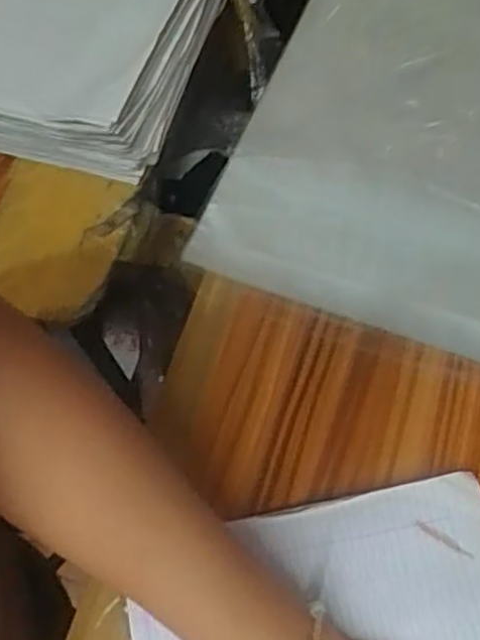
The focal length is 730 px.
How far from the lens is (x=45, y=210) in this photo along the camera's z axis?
0.513 metres

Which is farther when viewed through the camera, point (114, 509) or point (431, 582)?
point (431, 582)

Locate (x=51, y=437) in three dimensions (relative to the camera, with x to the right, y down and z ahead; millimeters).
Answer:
(-72, 45, 282)

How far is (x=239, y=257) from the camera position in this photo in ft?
1.603

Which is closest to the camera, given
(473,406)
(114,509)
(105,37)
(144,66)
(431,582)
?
(114,509)

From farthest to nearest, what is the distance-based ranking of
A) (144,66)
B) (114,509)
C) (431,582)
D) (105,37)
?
(105,37) > (144,66) > (431,582) > (114,509)

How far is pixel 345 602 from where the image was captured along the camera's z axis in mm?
385

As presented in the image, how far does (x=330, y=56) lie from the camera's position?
1.780 ft

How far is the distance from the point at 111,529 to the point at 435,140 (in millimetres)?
343

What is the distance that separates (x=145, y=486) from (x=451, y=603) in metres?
0.187

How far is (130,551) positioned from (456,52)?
417mm

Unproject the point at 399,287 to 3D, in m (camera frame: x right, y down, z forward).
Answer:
(0.103, -0.021, 0.467)

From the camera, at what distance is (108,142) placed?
1.583ft

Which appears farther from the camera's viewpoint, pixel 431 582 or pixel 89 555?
pixel 431 582

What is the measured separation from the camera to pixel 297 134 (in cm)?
50.5

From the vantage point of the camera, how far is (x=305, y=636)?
0.326 m

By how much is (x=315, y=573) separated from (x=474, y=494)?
0.322 ft

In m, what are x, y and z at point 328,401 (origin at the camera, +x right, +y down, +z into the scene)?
(0.053, 0.049, 0.441)

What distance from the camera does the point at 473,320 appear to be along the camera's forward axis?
453 mm

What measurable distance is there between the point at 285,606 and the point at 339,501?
0.292 feet

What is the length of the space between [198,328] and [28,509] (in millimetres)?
192

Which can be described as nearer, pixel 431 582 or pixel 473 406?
pixel 431 582

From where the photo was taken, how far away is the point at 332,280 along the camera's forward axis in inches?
18.60
